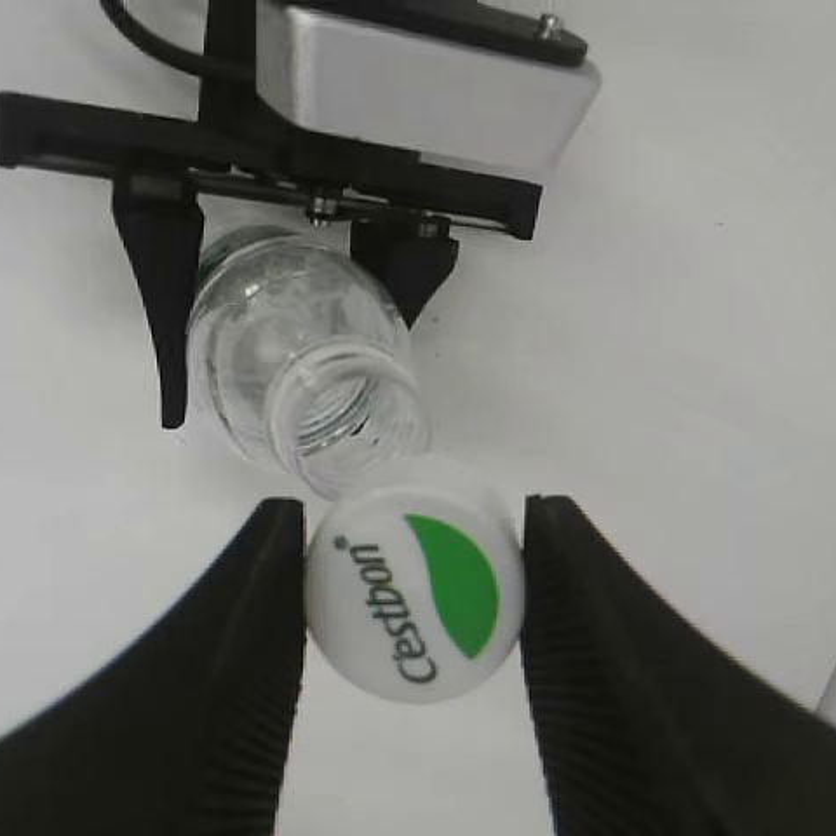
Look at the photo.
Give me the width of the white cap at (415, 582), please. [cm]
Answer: Roughly 2.8 centimeters.
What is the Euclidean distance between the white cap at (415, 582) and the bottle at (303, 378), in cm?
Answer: I get 7.9 centimeters.
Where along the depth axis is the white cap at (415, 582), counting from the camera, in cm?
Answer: 11.0 centimeters from the camera.
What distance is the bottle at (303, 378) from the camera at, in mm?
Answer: I'd say 180 millimeters.
